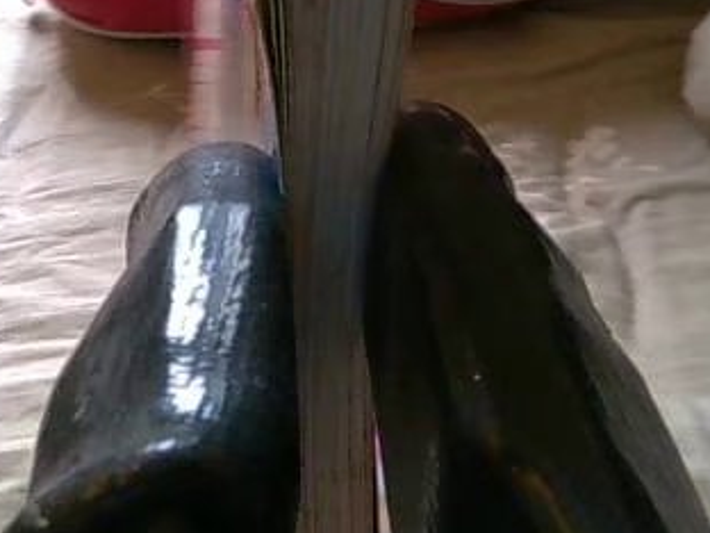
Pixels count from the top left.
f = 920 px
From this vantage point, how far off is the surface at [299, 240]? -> about 84mm
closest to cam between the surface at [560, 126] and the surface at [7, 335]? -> the surface at [7, 335]
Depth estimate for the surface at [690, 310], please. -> about 551mm
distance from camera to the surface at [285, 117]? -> about 80mm
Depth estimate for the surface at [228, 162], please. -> about 77mm
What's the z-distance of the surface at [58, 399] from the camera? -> about 66mm
